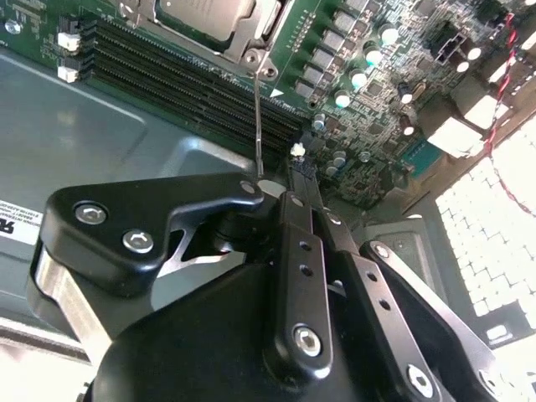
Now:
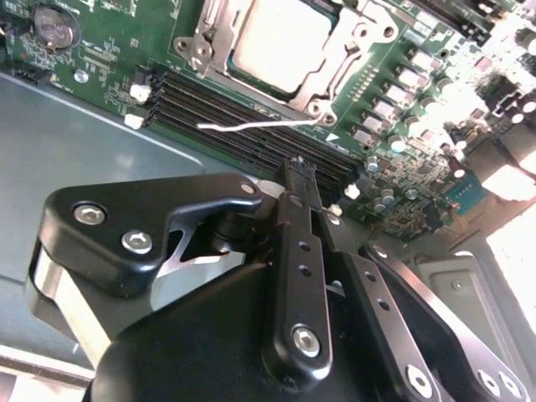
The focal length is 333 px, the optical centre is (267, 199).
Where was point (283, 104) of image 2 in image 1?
[219, 55]
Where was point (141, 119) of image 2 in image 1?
[75, 72]
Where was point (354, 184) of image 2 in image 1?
[300, 143]
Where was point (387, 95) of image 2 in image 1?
[326, 43]
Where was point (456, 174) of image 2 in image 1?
[406, 132]
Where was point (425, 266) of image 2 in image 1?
[372, 228]
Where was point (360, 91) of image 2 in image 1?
[299, 40]
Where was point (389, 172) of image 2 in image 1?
[339, 131]
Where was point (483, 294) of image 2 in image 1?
[424, 254]
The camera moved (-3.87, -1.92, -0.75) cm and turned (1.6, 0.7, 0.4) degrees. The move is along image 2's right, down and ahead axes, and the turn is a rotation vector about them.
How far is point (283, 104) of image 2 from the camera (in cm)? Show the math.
Same point in image 1: (219, 55)
Lens distortion: small
Without the rotation = (219, 55) rotated by (-1.6, -0.7, -0.4) degrees = (214, 66)
Shift in x = 214 - 283 = -69 px
Pixels from centre = 214 - 267 = -53 px
Depth = (focal length * move right - pixels from centre * move ahead) / shift = (333 * (-3.87) - (-53) * (-0.75)) / (-69) = (-1288.71 - 39.75) / (-69) = -1328.46 / (-69) = 19.3 cm
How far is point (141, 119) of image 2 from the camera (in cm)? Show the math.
Same point in image 1: (75, 72)
Lens distortion: small
Without the rotation = (75, 72) rotated by (-1.6, -0.7, -0.4) degrees = (71, 83)
Shift in x = 71 - 141 = -70 px
Pixels from centre = 71 - 267 = -196 px
Depth = (focal length * move right - pixels from centre * move ahead) / shift = (333 * (-3.87) - (-196) * (-0.75)) / (-70) = (-1288.71 - 147) / (-70) = -1435.71 / (-70) = 20.5 cm
